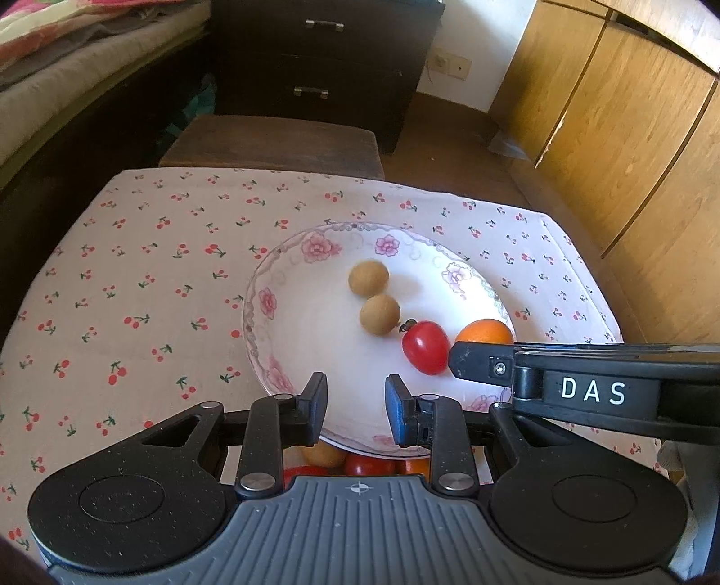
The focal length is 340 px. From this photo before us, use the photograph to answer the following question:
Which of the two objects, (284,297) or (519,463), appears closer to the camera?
(519,463)

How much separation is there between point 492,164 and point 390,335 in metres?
1.139

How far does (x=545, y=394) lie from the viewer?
0.272 feet

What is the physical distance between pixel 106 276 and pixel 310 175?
23.2 centimetres

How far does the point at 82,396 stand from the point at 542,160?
1190mm

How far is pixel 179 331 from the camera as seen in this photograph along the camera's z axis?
20.5 cm

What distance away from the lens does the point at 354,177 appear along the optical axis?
0.370 metres

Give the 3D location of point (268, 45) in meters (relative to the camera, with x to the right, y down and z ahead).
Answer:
(-0.223, -0.642, 0.631)

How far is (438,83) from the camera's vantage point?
108.4 centimetres

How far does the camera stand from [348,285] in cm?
25.2

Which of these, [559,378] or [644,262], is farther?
[644,262]

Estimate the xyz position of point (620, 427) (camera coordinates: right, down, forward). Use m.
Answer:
(0.066, 0.031, 0.061)

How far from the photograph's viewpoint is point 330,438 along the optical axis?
0.153 meters

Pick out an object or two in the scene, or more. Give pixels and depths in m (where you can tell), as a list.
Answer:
- wooden wardrobe (630, 135)
- dark wooden stool (275, 140): 0.392 m
- red cherry tomato (425, 347): 0.207 m
- cherry-print cloth (135, 293): 0.212 m
- white floral plate (315, 342): 0.219 m
- small orange (485, 332)

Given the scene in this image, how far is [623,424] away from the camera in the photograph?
2.39 inches

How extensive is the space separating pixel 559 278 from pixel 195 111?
81.3 centimetres

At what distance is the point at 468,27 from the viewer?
0.884m

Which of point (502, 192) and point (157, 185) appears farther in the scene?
point (502, 192)
